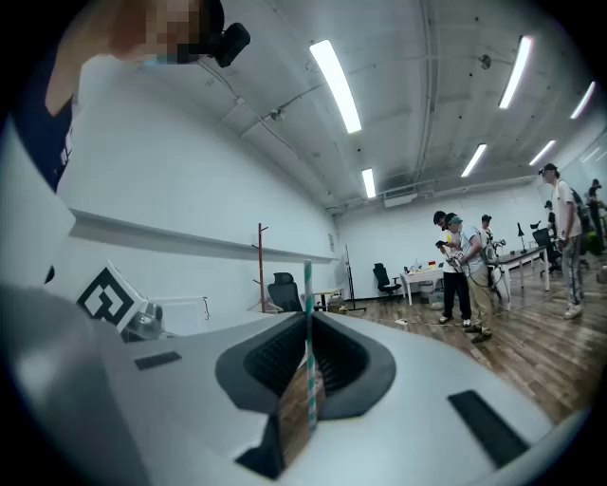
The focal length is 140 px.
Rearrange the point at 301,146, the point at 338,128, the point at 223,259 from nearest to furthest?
the point at 223,259
the point at 338,128
the point at 301,146

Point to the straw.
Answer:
(307, 286)

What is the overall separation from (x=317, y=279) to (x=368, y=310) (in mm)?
1500

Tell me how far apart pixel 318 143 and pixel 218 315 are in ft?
9.819

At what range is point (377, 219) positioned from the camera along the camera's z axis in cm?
440.3

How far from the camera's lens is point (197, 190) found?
3.646 ft

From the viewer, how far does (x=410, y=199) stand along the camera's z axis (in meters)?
3.683

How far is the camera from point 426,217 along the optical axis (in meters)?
3.612

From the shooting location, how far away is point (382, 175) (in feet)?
11.183

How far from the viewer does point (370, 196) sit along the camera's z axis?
343.1 cm

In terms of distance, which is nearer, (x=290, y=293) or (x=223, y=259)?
(x=223, y=259)

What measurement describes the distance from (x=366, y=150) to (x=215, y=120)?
2.758m

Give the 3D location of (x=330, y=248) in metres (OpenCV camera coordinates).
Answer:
(0.637, 0.205, 4.195)

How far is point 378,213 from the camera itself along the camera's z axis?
14.491 feet

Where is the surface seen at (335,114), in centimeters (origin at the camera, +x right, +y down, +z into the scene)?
(41.1, -199.7, 179.6)

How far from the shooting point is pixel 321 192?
3.586 m

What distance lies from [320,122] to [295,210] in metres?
1.613

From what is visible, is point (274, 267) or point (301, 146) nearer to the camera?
point (274, 267)
